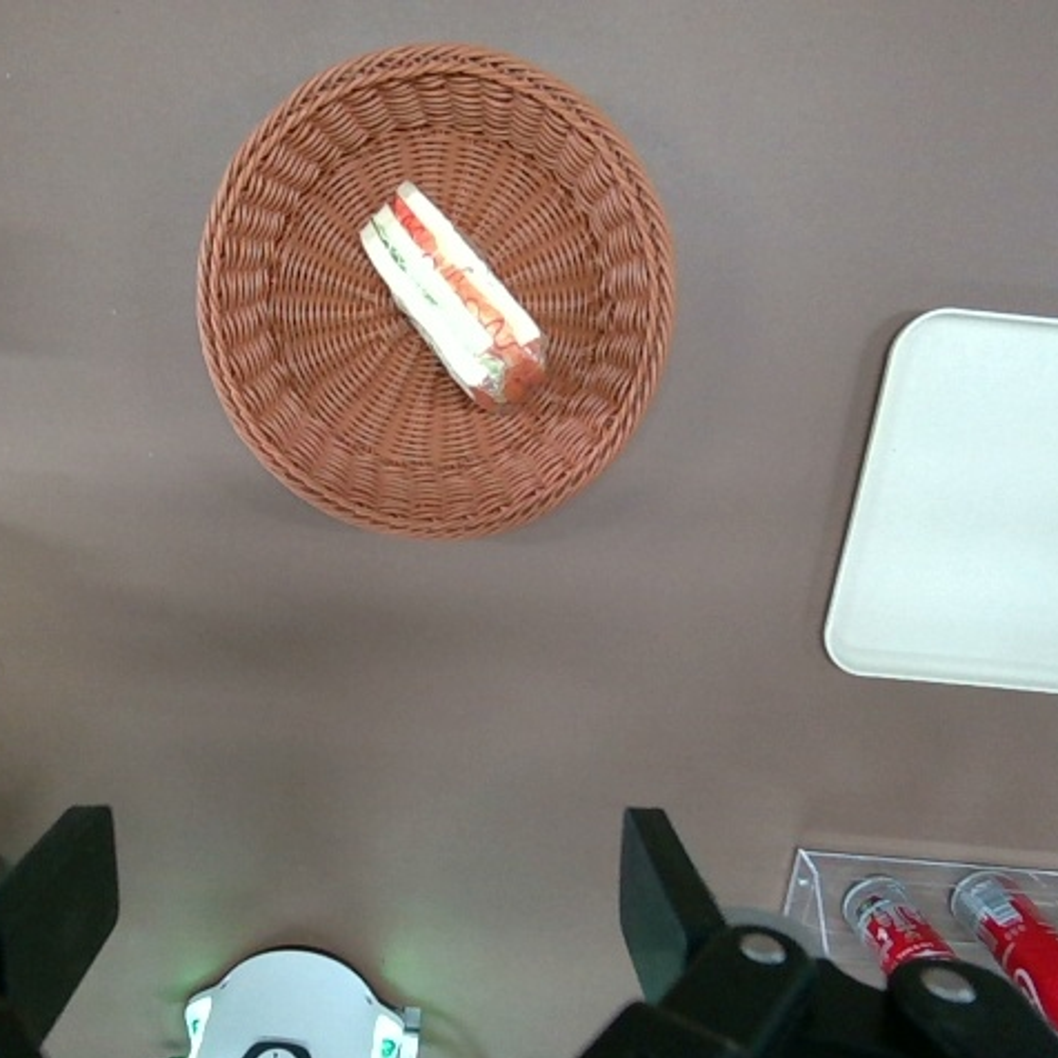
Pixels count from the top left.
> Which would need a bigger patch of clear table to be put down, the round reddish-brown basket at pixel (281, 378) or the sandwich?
The round reddish-brown basket
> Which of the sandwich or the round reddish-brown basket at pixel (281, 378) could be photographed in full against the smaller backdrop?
The sandwich
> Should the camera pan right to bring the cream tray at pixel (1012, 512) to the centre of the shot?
Yes
